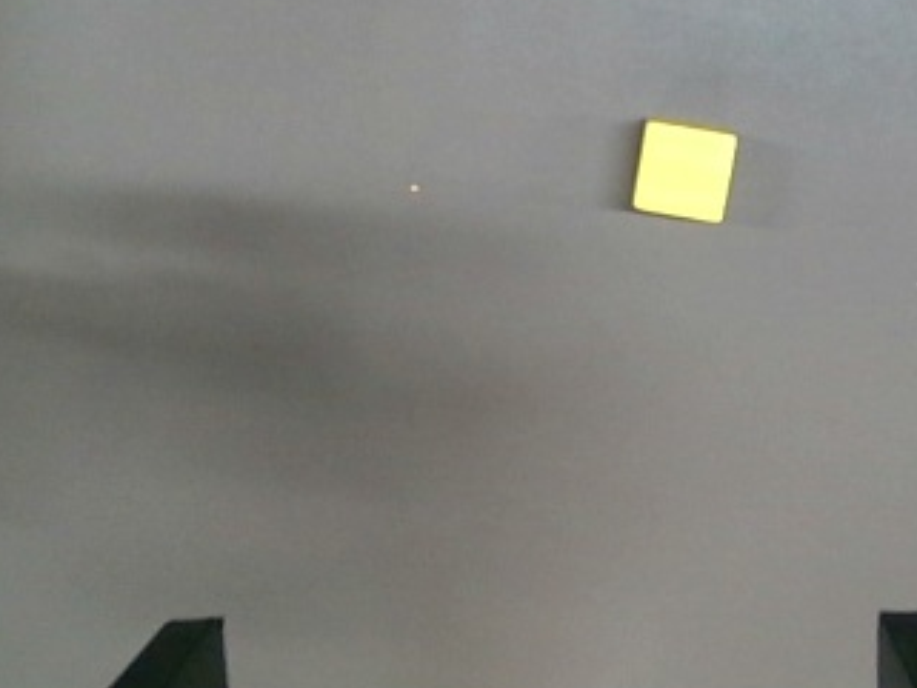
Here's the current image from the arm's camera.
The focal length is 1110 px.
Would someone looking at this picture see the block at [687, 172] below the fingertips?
no
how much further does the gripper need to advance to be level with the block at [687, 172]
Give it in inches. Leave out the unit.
17.5
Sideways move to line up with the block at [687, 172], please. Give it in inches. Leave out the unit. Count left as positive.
-1.9
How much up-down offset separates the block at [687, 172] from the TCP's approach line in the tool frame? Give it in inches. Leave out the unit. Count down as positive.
-1.6
